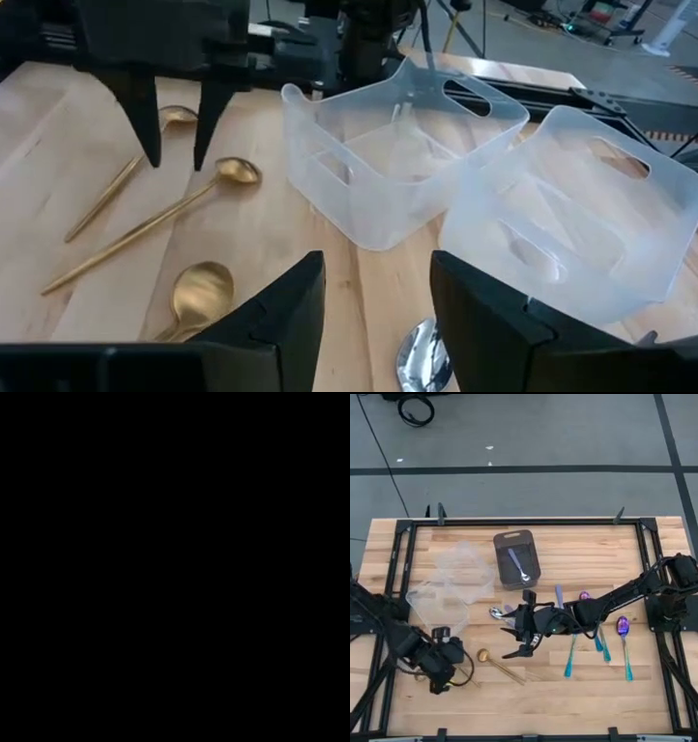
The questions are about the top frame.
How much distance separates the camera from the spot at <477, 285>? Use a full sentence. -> Measured from the camera, the spot at <477, 285> is 8.2 cm away.
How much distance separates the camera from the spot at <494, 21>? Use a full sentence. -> Measured from the camera, the spot at <494, 21> is 357.2 cm away.
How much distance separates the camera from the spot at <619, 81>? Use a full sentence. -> Measured from the camera, the spot at <619, 81> is 303.6 cm away.
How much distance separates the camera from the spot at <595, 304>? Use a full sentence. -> Measured from the camera, the spot at <595, 304> is 22.8 cm away.
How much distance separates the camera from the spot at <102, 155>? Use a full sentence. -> Measured from the camera, the spot at <102, 155> is 31.6 cm away.
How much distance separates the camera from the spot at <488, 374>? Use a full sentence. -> Measured from the camera, the spot at <488, 374> is 7.4 cm away.
